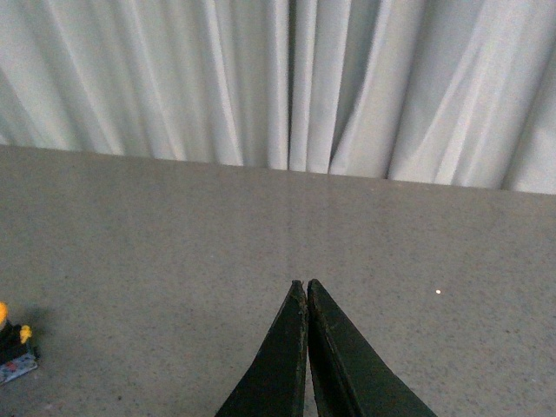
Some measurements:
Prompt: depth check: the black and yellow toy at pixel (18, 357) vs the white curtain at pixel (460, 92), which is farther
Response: the white curtain

